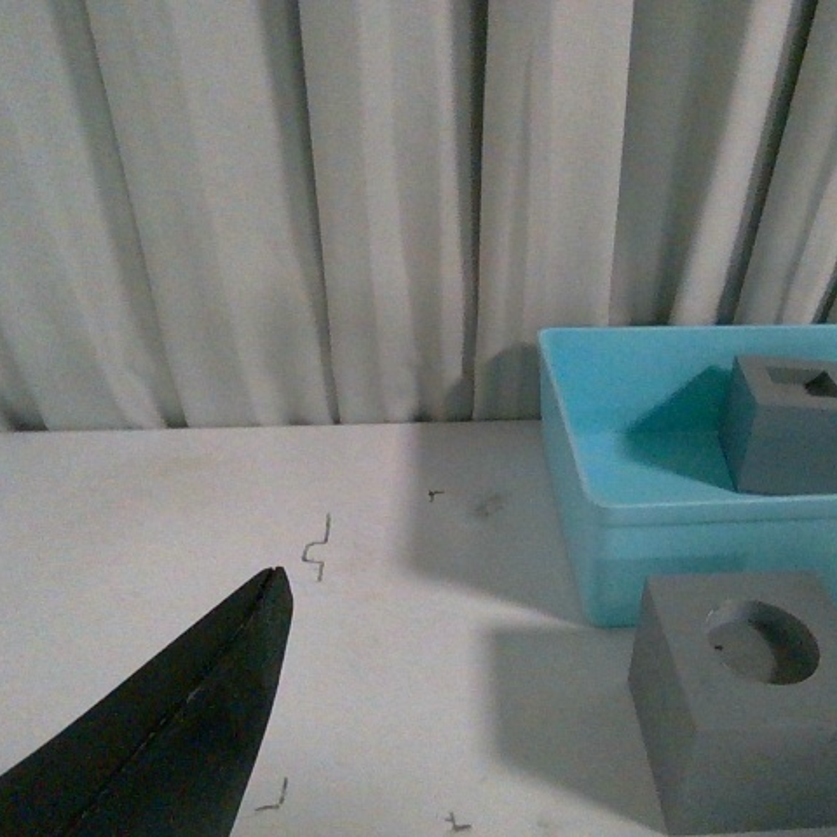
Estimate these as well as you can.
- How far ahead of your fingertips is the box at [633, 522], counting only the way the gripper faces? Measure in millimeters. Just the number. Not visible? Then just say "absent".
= 222
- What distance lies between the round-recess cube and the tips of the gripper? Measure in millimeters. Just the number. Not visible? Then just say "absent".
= 228
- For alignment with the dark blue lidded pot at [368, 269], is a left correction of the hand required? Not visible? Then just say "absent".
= absent
